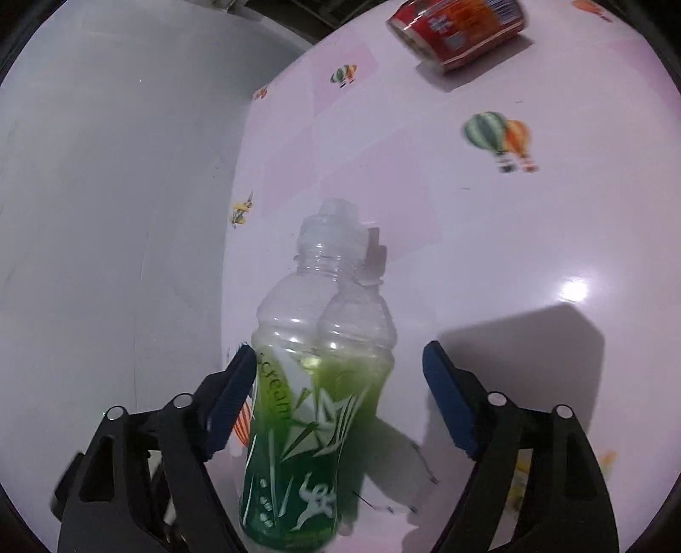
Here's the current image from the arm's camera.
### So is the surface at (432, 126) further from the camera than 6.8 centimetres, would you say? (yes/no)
Yes.

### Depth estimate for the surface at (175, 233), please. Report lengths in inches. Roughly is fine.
Approximately 13 inches.

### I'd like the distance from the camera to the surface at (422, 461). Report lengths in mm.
Approximately 116 millimetres.

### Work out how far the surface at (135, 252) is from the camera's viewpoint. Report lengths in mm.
Approximately 290 millimetres.

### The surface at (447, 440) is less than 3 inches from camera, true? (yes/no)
No.

